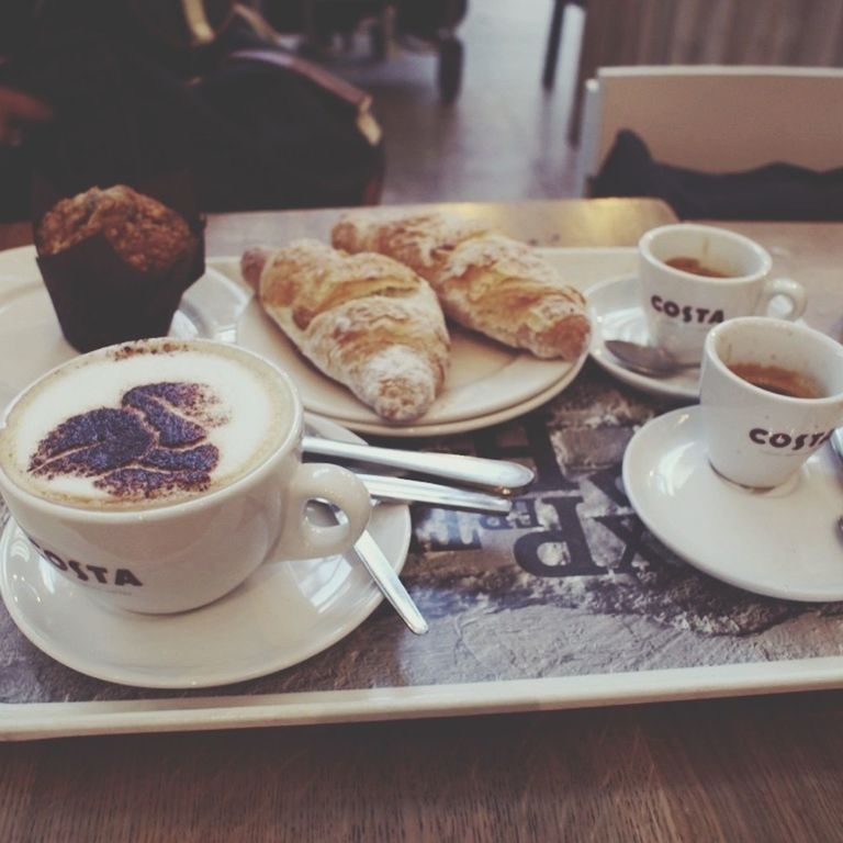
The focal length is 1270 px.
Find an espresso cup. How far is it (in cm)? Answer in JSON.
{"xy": [710, 291], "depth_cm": 63.9}
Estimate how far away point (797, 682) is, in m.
0.505
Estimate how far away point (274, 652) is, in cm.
50.1
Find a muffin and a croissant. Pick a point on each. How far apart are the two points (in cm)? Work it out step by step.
Muffin: pixel (116, 263), depth ~ 64.9 cm
Croissant: pixel (479, 277), depth ~ 68.5 cm
Difference across the image ~ 18.6 cm
Depth difference = 68.5 - 64.9 = 3.6 cm
Distance = sqrt(difference across the image**2 + depth difference**2) = sqrt(18.6**2 + 3.6**2) = 18.9 cm
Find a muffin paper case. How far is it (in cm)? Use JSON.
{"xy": [114, 281], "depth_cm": 65.2}
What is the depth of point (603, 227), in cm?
82.1
